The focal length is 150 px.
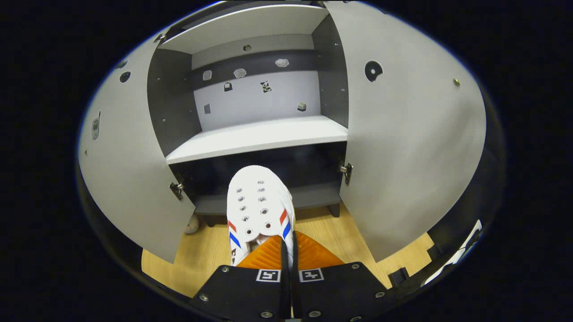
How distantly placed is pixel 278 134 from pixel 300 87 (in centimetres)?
27.4

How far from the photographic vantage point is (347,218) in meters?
0.456

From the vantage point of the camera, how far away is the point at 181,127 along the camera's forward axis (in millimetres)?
354

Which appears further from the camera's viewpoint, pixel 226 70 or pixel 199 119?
pixel 199 119

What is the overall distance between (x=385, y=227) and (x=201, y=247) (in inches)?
21.52

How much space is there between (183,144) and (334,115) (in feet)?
1.587

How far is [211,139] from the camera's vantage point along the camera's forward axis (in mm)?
367

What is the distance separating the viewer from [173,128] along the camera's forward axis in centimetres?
30.9

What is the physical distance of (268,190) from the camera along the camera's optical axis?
0.518ft

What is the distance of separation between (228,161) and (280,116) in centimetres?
30.6

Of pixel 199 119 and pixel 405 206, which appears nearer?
pixel 405 206

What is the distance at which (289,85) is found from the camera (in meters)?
0.436

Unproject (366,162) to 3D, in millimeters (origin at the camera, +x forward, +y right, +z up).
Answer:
(235, 147, 5)

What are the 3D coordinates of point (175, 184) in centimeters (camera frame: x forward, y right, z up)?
(29.8, -30.6, -6.1)

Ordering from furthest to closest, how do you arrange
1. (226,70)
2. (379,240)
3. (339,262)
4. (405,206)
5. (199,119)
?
(199,119) → (226,70) → (379,240) → (405,206) → (339,262)

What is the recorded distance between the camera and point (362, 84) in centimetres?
18.0

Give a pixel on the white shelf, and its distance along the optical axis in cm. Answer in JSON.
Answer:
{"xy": [259, 136], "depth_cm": 32.6}

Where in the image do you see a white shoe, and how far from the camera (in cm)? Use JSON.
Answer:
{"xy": [259, 203], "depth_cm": 14.7}

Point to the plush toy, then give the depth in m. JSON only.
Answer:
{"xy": [193, 225], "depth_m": 0.386}

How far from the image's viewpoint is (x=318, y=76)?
423 mm
